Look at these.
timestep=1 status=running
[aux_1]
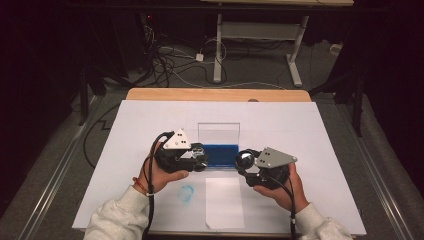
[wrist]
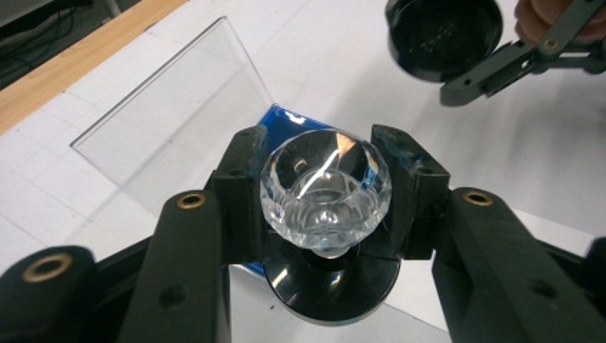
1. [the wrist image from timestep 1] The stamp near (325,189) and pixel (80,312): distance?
65 millimeters.
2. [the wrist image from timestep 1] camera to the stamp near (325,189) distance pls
96 millimeters.
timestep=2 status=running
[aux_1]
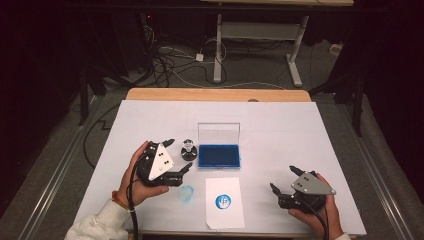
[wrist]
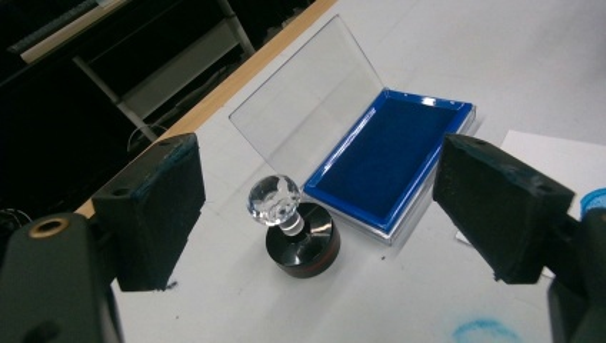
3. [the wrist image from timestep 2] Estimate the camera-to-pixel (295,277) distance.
226 millimeters.
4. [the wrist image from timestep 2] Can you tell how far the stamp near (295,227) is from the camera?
208 millimeters.
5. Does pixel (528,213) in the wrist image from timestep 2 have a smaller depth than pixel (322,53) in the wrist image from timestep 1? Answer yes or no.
Yes.
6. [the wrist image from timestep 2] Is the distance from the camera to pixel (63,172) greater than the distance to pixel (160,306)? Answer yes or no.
Yes.
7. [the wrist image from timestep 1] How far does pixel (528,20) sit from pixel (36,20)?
1991 millimeters.
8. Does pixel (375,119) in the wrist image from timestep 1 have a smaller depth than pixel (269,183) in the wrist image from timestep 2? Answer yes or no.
No.
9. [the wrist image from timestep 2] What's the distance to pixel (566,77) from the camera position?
250 millimeters.
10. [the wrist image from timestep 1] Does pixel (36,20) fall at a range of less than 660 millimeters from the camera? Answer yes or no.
No.
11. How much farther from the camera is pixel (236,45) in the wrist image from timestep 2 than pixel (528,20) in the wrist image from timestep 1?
1618 millimeters.
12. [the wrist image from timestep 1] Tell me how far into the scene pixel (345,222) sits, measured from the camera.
91 millimeters.
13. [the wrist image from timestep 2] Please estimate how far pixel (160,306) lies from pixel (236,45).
1780 millimeters.
